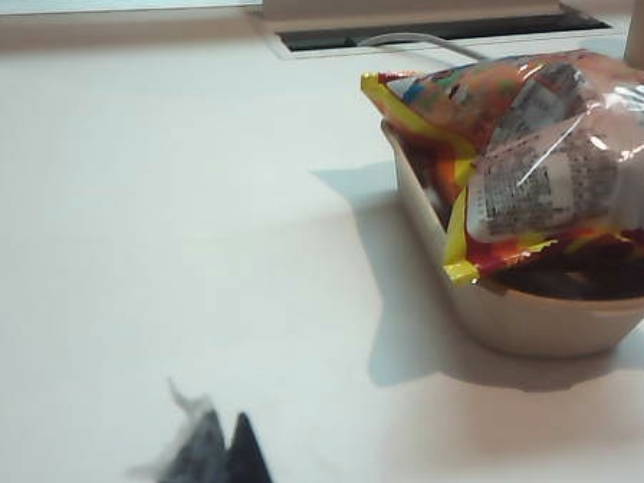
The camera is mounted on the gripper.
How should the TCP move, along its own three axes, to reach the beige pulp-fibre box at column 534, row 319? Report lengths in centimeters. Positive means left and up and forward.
-11.1, -10.5, 14.6
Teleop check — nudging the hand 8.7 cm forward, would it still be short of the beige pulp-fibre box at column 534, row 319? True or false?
true
